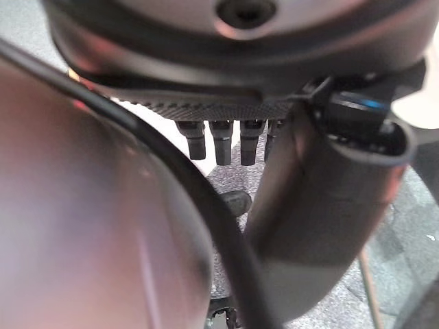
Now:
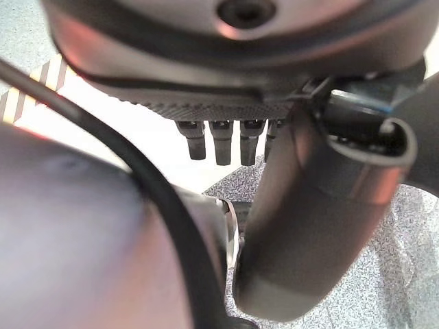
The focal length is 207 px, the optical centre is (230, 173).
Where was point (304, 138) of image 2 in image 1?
on the gripper
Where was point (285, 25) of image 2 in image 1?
on the gripper
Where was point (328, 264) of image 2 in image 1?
on the gripper
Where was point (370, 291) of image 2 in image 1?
hidden
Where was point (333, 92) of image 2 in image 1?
moved
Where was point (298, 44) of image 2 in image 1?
on the gripper
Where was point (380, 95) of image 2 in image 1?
on the gripper
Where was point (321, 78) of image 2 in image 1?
on the gripper
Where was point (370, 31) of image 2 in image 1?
on the gripper
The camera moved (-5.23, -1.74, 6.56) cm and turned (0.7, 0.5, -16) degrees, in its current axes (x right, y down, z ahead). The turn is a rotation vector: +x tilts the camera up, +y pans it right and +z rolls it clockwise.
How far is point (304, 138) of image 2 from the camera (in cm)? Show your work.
Same point in image 1: it moves with the camera, so can't triangulate
Estimated depth ≈ 5.7 cm
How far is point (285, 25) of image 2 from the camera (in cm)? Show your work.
Same point in image 1: it moves with the camera, so can't triangulate
Estimated depth ≈ 4.6 cm
